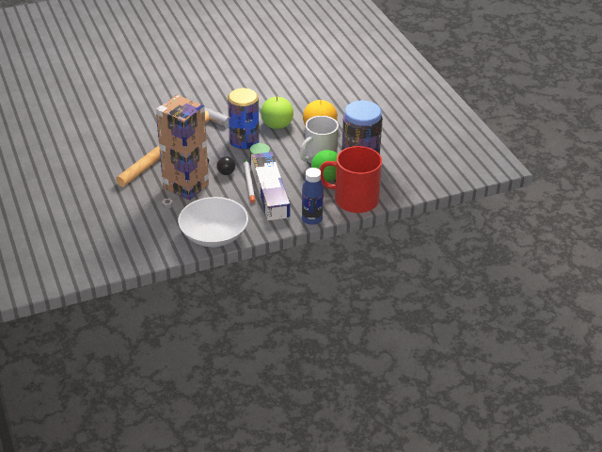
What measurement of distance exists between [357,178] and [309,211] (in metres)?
0.116

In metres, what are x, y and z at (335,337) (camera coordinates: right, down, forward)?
(0.098, 0.319, 3.007)

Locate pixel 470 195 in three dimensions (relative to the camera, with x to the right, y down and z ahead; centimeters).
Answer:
(35.8, -6.4, 221.7)

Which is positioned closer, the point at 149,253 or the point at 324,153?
the point at 149,253

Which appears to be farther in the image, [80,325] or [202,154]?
[80,325]

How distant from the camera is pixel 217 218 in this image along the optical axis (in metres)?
2.118

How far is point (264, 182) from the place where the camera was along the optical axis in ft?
7.092

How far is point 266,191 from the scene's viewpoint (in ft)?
7.015

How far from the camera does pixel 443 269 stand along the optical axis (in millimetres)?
3228

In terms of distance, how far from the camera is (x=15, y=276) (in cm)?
199.4

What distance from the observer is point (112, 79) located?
2.515m

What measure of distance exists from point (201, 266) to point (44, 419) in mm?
972

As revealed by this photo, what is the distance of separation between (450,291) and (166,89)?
114.3 centimetres

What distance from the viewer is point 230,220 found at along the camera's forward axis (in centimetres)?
211.0

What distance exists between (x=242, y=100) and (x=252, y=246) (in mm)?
352

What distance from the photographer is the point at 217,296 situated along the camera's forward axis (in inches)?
123.18

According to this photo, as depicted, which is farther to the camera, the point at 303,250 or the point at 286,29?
the point at 303,250
